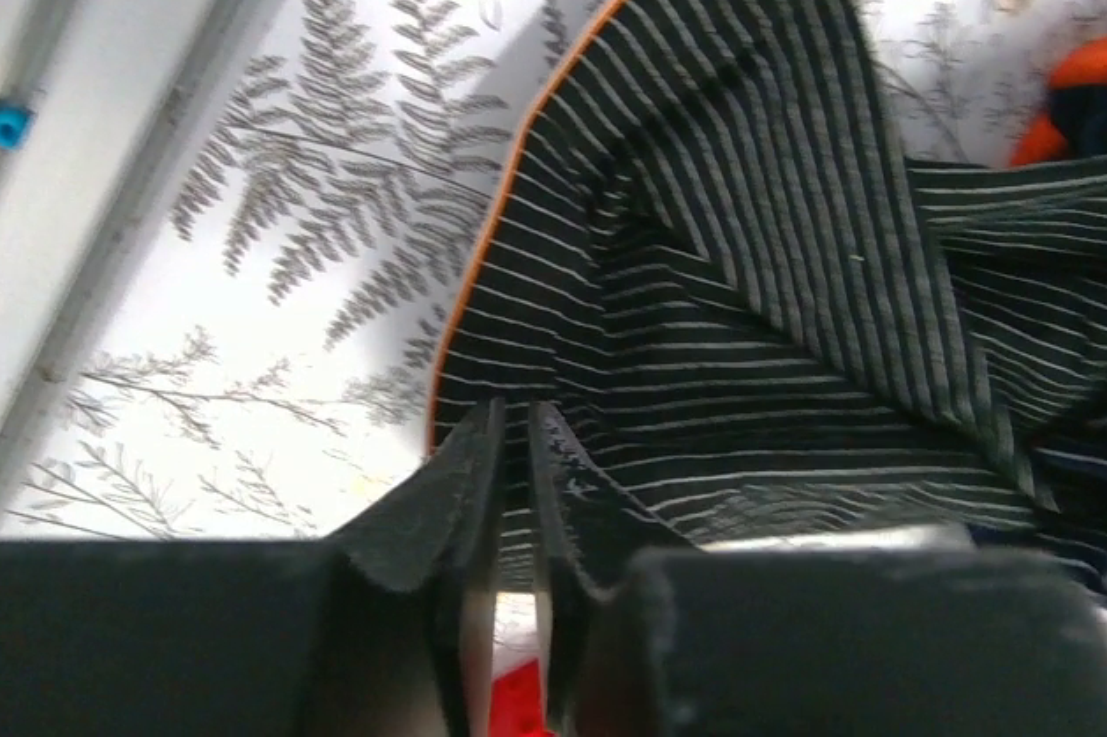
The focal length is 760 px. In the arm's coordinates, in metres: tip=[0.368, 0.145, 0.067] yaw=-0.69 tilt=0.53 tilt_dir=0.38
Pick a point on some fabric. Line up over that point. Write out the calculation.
Fabric: pixel (843, 336)
Spot straight below the gripper: (475, 349)
Offset right in the image ~ 0.095 m
Offset up in the image ~ -0.005 m
Image right, in the arm's axes = (cos(yaw), sin(yaw)) = (cos(-0.69), sin(-0.69)) = (0.771, -0.637)
Image up, in the arm's axes = (-sin(yaw), cos(yaw)) = (0.637, 0.771)
Move = offset right * image right + offset up * image up = 0.095 * (0.771, -0.637) + (-0.005) * (0.637, 0.771) = (0.070, -0.064) m
New position = tip + move = (0.368, 0.145) + (0.070, -0.064) = (0.438, 0.081) m
Length of the move = sqrt(0.070**2 + (-0.064)**2) = 0.095 m
Lined up before moving (within 0.02 m)? 0.095 >= 0.02, so no
